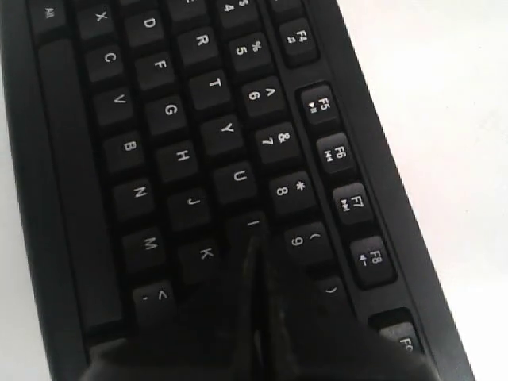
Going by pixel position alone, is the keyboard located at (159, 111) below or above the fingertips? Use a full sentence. The keyboard located at (159, 111) appears above the fingertips in the image.
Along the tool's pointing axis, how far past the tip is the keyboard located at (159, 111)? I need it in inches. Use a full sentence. The along-axis distance from the fingertips to the keyboard located at (159, 111) works out to 2.0 in.
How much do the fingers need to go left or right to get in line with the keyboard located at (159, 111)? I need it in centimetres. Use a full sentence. The left/right displacement of the keyboard located at (159, 111) relative to the tool tip is 3.7 cm to the left.
